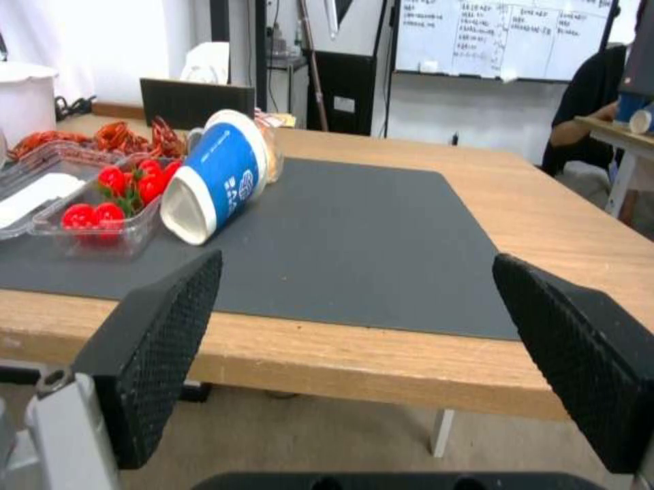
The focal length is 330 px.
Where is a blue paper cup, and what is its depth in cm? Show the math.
Position in the image: (223, 174)
Edge pixels: (185, 160), (248, 199)
Size in the image = sqrt((248 - 185)^2 + (199 - 160)^2) = 74 px
Physical size: about 7.2 cm
Distance = focal length * physical size / size in the image = 330 * 7.2 / 74 = 32.1 cm
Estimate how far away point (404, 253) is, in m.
0.320
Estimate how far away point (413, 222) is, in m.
0.377
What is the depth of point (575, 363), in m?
0.083
